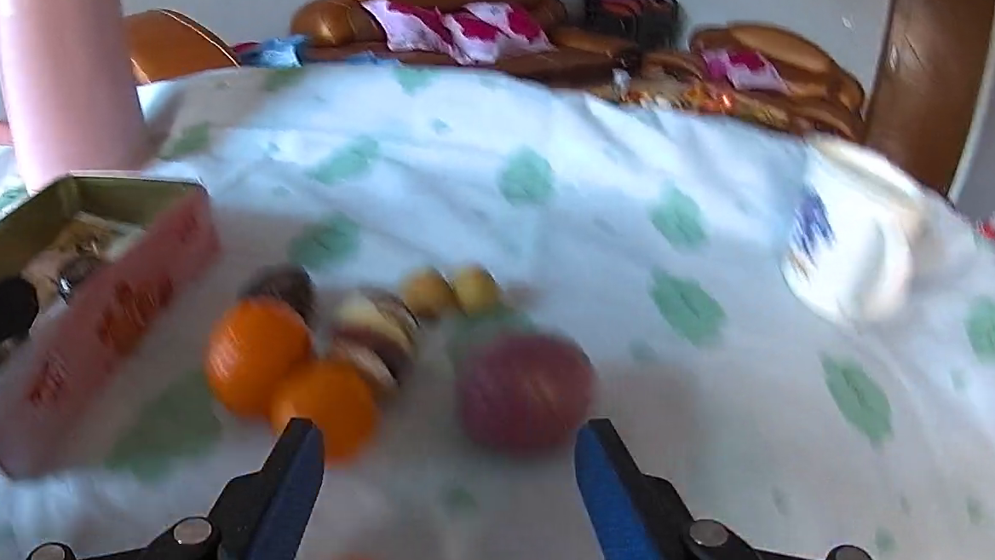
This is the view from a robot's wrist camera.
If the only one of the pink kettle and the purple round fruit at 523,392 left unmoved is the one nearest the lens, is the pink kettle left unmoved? no
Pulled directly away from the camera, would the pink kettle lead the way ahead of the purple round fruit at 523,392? yes
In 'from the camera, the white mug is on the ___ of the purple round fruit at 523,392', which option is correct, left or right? right
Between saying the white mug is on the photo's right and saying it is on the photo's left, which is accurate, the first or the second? the first
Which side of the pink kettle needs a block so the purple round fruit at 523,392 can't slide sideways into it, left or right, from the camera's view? right
